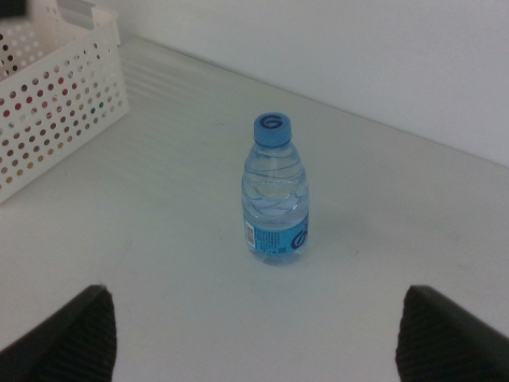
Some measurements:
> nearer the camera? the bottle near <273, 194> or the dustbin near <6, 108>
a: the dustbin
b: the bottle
b
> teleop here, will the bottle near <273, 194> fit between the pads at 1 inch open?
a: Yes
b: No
b
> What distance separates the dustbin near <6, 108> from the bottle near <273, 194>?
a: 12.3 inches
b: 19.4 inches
a
